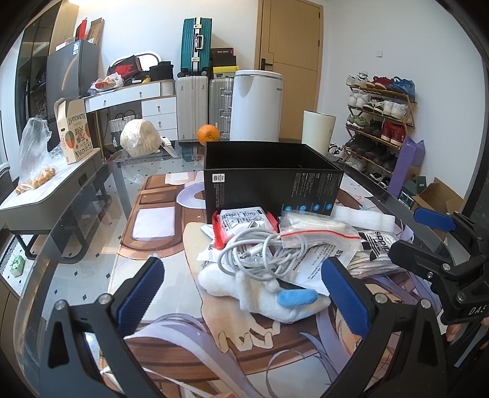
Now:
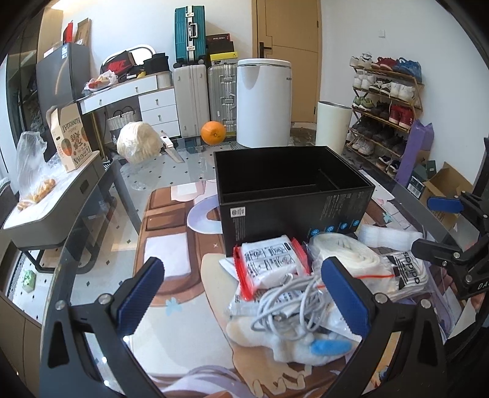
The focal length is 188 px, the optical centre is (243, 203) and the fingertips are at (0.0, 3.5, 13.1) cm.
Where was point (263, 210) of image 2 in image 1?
[240, 179]
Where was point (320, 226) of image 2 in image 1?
[293, 204]
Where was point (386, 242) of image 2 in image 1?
[357, 222]
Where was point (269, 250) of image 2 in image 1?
[243, 213]
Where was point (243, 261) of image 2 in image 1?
[220, 221]
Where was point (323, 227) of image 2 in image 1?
[295, 206]
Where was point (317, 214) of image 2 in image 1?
[288, 190]
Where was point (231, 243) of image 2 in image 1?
[212, 209]
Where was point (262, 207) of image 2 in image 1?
[239, 176]
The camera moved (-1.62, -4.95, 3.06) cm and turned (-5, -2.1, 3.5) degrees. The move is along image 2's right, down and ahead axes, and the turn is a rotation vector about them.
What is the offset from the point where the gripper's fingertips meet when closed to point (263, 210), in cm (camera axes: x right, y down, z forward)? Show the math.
In image 1: (240, 179)
Lens distortion: small
Without the rotation = (240, 179) rotated by (5, 2.1, -3.5) degrees = (245, 162)
Shift in y = 162 - 210 = -48 px
Pixels from centre = 162 - 203 = -41 px
Depth = (focal length * move down - pixels from centre * move ahead) / shift = (188 * (-4.95) - (-41) * 3.06) / (-48) = (-930.6 - (-125.46)) / (-48) = -805.14 / (-48) = 16.8 cm
Right of the camera = (x - centre x) * depth / focal length = (263 - 243) * 16.8 / 188 = 1.8 cm
Down from the camera = (y - centre y) * depth / focal length = (210 - 203) * 16.8 / 188 = 0.6 cm
From the fingertips = (right, down, depth) - fingertips = (1.8, 0.6, 16.8) - (0.0, 3.5, 13.1) = (1.8, -2.9, 3.7) cm
Between the fingers? no
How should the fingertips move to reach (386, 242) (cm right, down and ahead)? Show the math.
In image 1: (357, 222)
Lens distortion: too large to triangulate
Depth by eye ~ 17.1 cm
Right of the camera ~ 16.9 cm
Down from the camera ~ 4.6 cm
From the fingertips = (right, down, depth) - fingertips = (16.9, 4.6, 17.1) - (0.0, 3.5, 13.1) = (16.9, 1.1, 4.0) cm
Between the fingers? no
